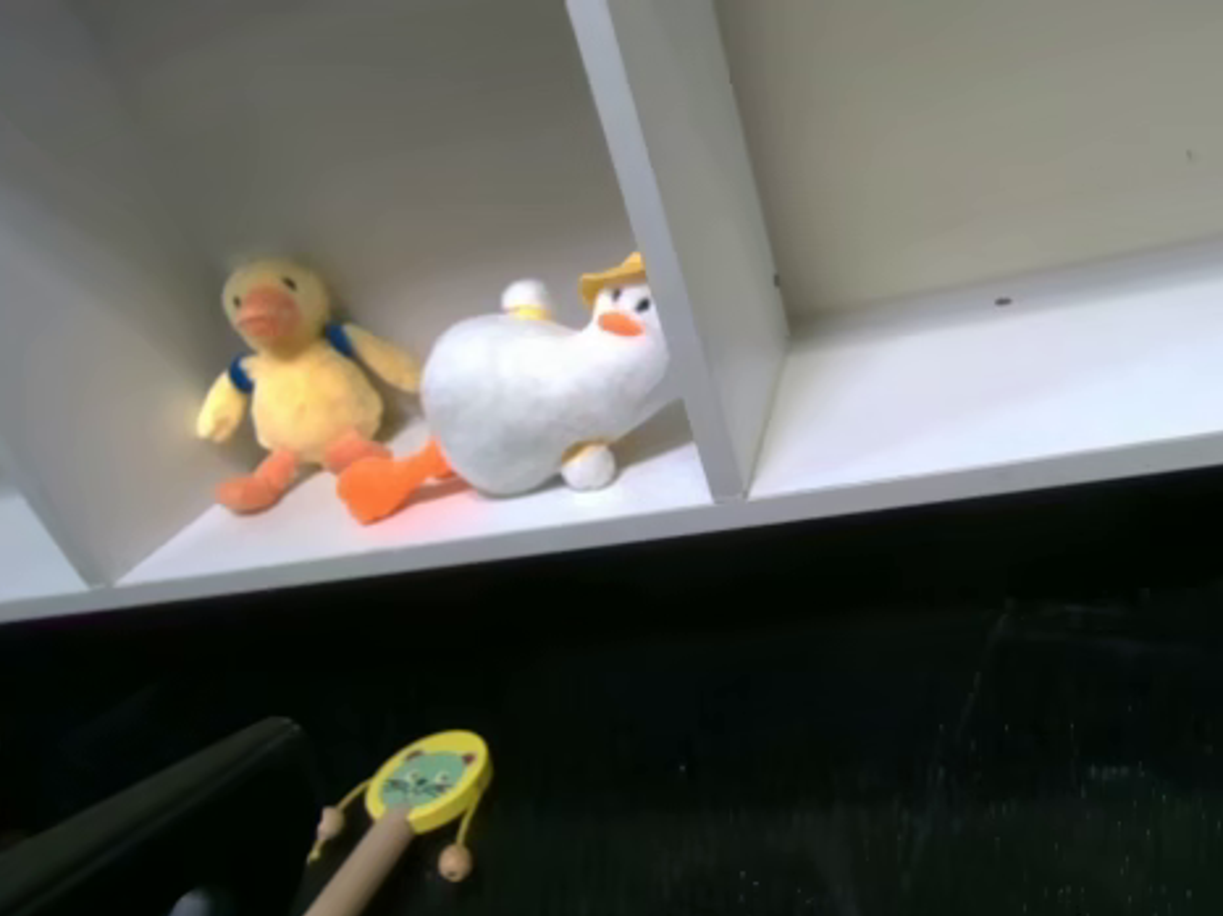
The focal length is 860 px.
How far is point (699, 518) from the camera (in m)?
0.33
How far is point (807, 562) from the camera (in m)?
0.43
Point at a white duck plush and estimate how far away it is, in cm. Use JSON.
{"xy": [534, 384], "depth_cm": 34.4}
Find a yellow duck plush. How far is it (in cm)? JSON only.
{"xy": [300, 379], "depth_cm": 45.0}
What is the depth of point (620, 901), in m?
0.29
